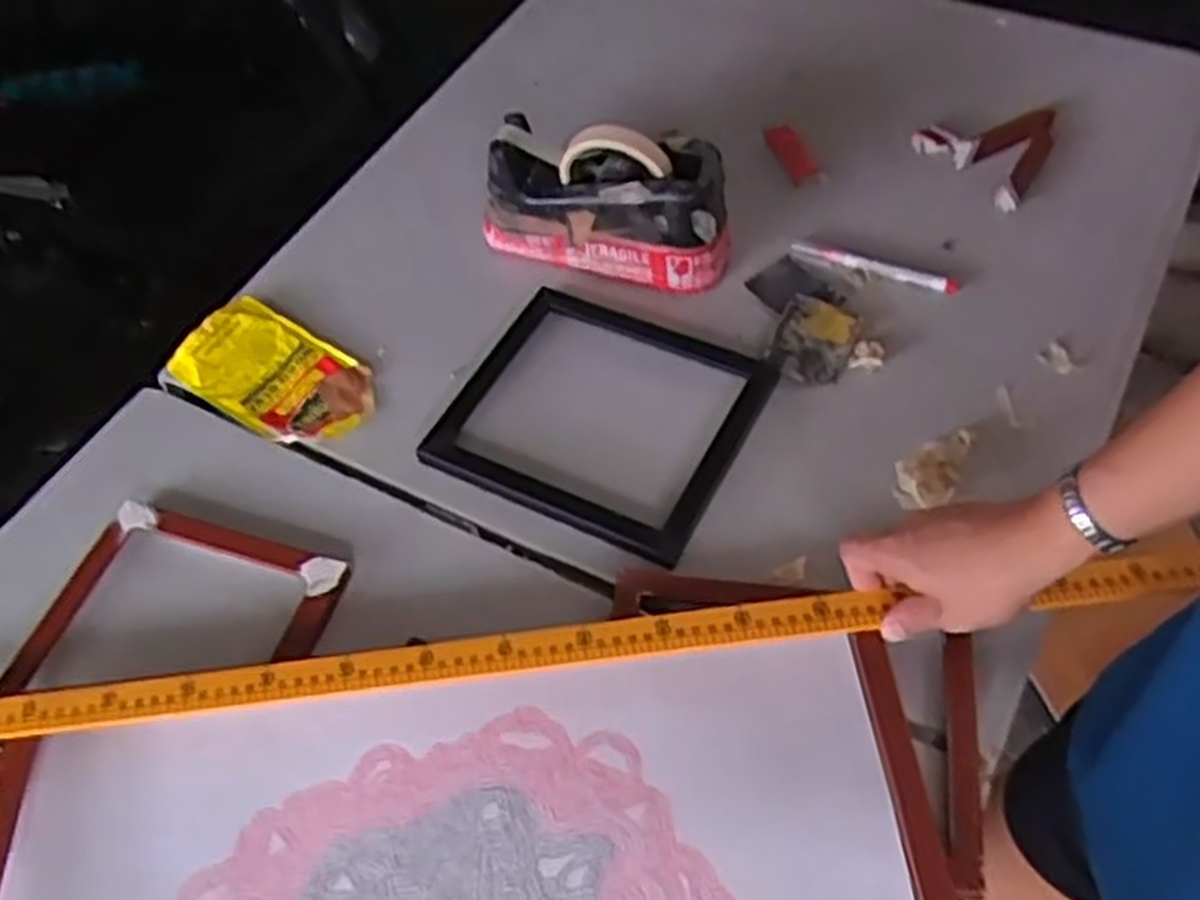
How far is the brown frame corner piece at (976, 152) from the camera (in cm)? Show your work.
Opposite edges: (910, 140), (1055, 118)
True size ≈ 13.2 cm
Size in the image = √((1055 − 910)² + (140 − 118)²) = 147 px
Focal length ≈ 1040 px
Distance from the camera = focal length × true size / size in the image = 1040 × 13.2 / 147 = 93.4 cm
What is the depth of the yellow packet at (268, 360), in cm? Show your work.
Opposite edges: (194, 330), (359, 424)
True size ≈ 15.3 cm
Size in the image = √((359 − 194)² + (424 − 330)²) = 190 px
Distance from the camera = focal length × true size / size in the image = 1040 × 15.3 / 190 = 83.7 cm
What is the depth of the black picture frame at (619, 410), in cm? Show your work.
Opposite edges: (477, 368), (726, 475)
True size ≈ 20.6 cm
Size in the image = √((726 − 477)² + (475 − 368)²) = 271 px
Distance from the camera = focal length × true size / size in the image = 1040 × 20.6 / 271 = 79.1 cm
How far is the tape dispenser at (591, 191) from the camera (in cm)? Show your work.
Opposite edges: (486, 181), (727, 222)
True size ≈ 20.2 cm
Size in the image = √((727 − 486)² + (222 − 181)²) = 244 px
Distance from the camera = focal length × true size / size in the image = 1040 × 20.2 / 244 = 86.1 cm
